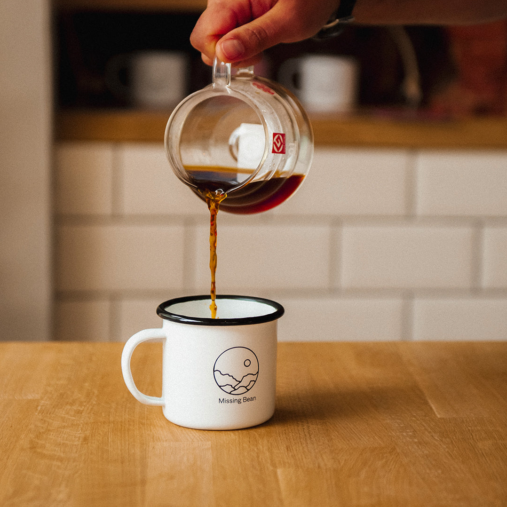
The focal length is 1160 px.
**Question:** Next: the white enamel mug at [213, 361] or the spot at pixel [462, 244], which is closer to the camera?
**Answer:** white enamel mug at [213, 361]

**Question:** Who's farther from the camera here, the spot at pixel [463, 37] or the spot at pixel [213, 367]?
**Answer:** spot at pixel [463, 37]

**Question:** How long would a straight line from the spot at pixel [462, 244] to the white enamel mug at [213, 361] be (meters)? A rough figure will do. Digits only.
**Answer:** 0.8

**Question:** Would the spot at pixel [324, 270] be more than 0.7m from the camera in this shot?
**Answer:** Yes

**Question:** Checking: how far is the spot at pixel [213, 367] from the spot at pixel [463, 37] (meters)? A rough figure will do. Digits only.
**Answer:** 0.9

